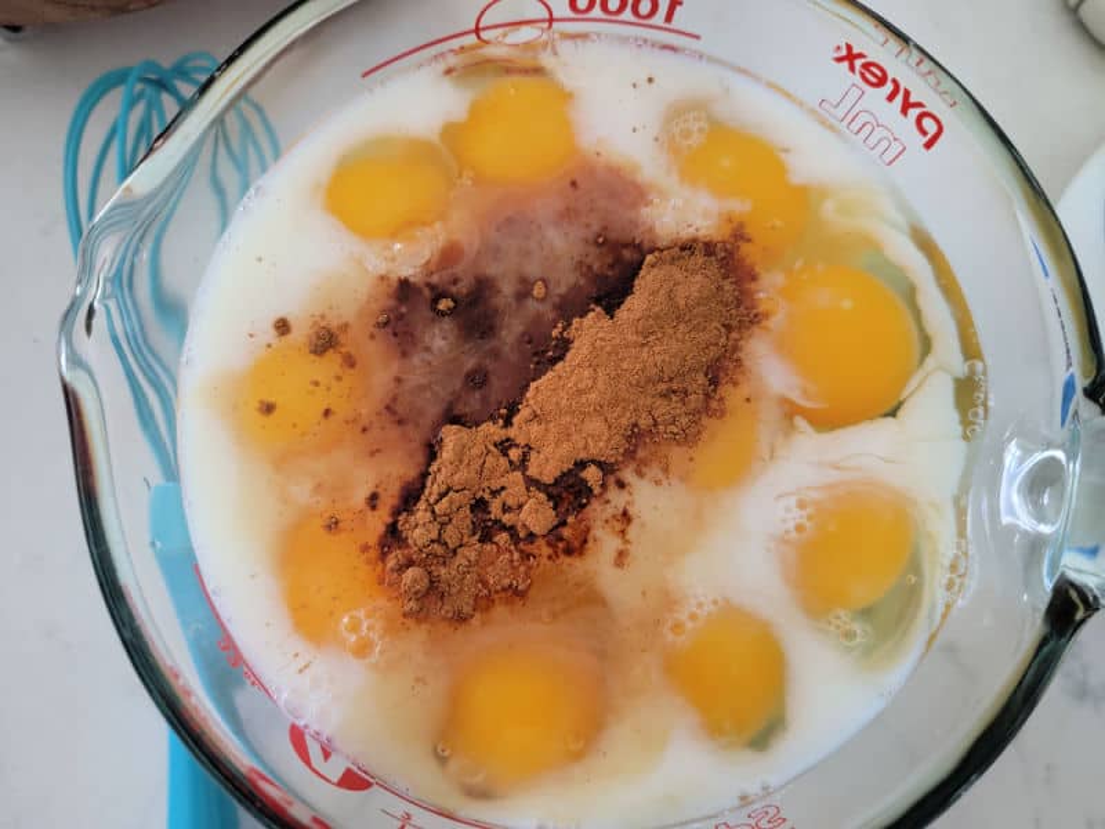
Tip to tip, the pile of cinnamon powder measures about 4 inches.
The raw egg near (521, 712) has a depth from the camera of 12 inches.
